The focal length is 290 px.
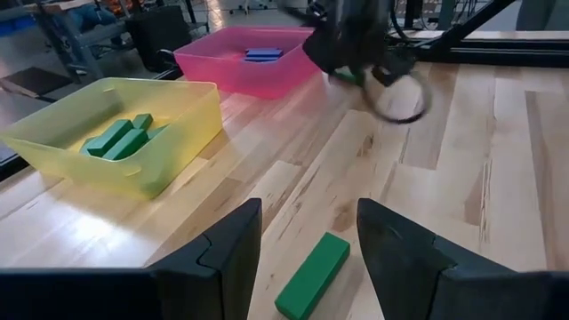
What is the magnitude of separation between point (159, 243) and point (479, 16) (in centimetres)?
54.9

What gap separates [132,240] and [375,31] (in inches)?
12.78

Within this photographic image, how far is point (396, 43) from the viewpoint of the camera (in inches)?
22.30

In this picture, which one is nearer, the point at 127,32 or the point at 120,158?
the point at 120,158

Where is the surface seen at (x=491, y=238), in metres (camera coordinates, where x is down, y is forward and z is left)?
(0.064, 0.242, -0.173)

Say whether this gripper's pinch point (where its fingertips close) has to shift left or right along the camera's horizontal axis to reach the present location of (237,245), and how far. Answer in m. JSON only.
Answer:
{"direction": "left", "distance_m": 0.022}

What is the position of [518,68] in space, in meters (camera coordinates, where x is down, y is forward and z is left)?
(-0.155, 0.465, -0.379)

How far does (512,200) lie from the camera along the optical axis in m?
0.269

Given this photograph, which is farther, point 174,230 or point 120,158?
point 120,158

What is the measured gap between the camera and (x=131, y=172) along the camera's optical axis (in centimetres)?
30.5

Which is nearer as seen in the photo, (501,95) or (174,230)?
(174,230)

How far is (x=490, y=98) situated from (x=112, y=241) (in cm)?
51.7

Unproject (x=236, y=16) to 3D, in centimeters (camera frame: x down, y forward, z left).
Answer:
(-233.3, 456.7, 80.5)

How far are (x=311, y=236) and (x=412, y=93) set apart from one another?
30.5 cm

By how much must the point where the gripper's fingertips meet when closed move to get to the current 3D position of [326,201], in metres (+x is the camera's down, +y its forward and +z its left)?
(0.021, 0.190, -0.032)

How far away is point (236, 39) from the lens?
67.9 cm

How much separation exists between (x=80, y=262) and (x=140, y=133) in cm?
18.2

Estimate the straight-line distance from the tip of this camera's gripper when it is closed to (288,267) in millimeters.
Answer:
156

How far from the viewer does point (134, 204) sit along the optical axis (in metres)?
0.337

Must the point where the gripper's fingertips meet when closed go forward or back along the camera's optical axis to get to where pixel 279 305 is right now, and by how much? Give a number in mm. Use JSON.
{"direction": "forward", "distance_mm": 101}

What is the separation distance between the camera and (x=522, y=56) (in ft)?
1.514

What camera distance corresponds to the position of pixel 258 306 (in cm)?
22.6

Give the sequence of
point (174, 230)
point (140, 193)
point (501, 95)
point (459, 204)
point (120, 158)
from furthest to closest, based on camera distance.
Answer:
point (501, 95)
point (120, 158)
point (140, 193)
point (174, 230)
point (459, 204)

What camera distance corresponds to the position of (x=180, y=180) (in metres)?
0.360

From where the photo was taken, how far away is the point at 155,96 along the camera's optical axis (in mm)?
477

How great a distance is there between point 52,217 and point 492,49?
700 mm

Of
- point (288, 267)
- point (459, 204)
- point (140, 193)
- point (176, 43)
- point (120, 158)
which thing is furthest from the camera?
point (176, 43)
